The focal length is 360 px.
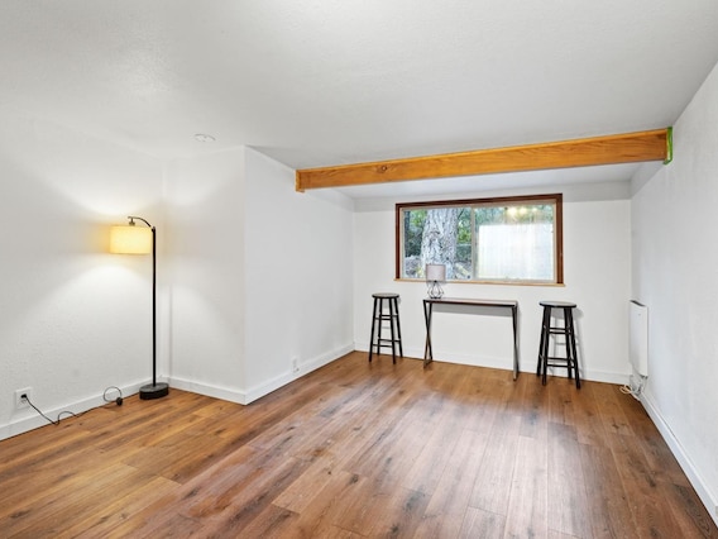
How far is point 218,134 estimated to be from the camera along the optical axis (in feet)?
9.52

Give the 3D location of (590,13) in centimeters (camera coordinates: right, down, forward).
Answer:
(94, -103, 144)

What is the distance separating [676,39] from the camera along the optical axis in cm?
160

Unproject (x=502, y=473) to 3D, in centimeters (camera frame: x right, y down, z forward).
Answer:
(88, 126, 220)

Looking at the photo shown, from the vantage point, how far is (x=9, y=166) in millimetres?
2571

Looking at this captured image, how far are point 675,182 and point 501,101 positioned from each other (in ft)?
4.48

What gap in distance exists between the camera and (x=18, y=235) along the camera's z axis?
262cm

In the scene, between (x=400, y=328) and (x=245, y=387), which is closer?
(x=245, y=387)

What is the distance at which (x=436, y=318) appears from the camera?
4770 mm

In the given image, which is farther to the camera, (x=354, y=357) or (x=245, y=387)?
(x=354, y=357)

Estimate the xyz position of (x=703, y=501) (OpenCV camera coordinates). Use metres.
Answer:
(1.83, 1.23, 1.89)

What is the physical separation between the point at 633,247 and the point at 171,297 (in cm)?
479

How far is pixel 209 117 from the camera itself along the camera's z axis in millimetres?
2553

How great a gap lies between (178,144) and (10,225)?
1338 millimetres

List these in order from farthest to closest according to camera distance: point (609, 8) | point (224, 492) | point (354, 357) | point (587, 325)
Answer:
point (354, 357), point (587, 325), point (224, 492), point (609, 8)

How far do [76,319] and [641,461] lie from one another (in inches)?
169

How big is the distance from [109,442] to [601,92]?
395cm

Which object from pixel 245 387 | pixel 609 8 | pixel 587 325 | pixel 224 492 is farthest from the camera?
pixel 587 325

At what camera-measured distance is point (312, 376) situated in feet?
13.3

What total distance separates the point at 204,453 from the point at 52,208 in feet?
7.29

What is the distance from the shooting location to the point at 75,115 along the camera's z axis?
8.59 feet

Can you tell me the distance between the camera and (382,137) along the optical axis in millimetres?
2897
